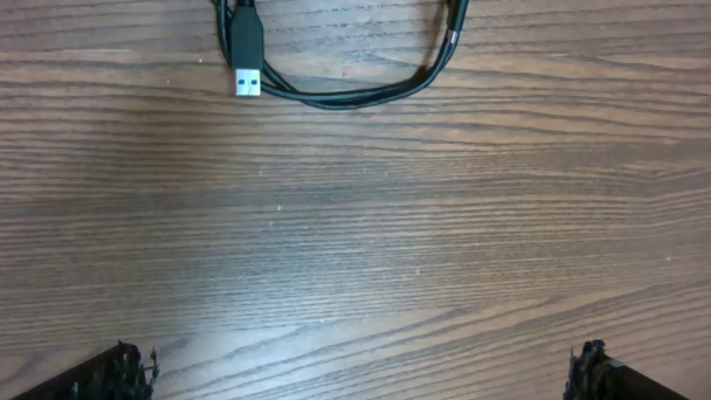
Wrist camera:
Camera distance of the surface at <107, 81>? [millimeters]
Around 224 millimeters.
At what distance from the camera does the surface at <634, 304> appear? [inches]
Somewhere near 13.1 inches.
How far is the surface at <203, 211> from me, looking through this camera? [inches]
That's 9.9 inches.
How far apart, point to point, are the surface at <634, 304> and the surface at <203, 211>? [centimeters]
Around 31.9 centimeters, point to point.
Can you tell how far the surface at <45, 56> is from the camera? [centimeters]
21.6 centimeters from the camera.
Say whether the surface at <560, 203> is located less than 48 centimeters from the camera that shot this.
Yep
